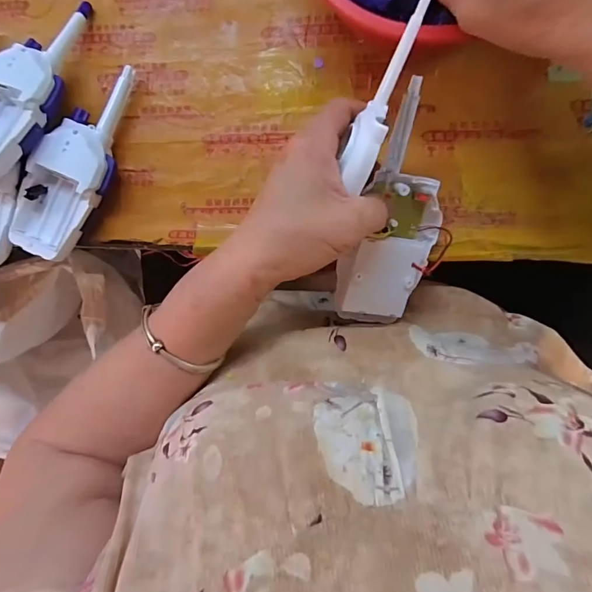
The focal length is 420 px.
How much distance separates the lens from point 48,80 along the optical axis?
0.965 ft

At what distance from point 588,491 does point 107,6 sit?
1.465ft

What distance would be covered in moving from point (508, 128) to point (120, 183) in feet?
1.00

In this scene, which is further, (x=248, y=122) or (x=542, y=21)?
(x=248, y=122)

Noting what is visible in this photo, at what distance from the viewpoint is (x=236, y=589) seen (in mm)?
160

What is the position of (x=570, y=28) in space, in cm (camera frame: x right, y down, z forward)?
(12.2, -12.1, 19.6)

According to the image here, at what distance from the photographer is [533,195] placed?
0.33m

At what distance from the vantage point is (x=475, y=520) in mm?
185

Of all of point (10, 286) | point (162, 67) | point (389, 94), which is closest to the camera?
point (389, 94)

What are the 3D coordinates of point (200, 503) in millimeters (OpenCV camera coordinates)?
(-43, 89, 188)

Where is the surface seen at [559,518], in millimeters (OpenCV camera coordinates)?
(97, 82, 180)

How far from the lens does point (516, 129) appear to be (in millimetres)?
322

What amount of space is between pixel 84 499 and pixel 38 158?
0.822 ft

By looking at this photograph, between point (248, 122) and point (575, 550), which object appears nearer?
point (575, 550)

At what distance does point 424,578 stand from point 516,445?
0.07 m

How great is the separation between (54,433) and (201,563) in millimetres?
164

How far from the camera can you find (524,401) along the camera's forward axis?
0.22 m

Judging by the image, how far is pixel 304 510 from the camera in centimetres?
18.3

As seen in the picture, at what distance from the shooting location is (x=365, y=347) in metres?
0.30

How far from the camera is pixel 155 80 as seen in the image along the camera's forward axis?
13.11 inches

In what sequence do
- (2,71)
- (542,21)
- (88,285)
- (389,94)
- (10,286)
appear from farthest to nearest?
(10,286) → (88,285) → (2,71) → (389,94) → (542,21)

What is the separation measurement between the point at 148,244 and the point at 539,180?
0.30 meters

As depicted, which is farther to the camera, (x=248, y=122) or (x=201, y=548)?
(x=248, y=122)
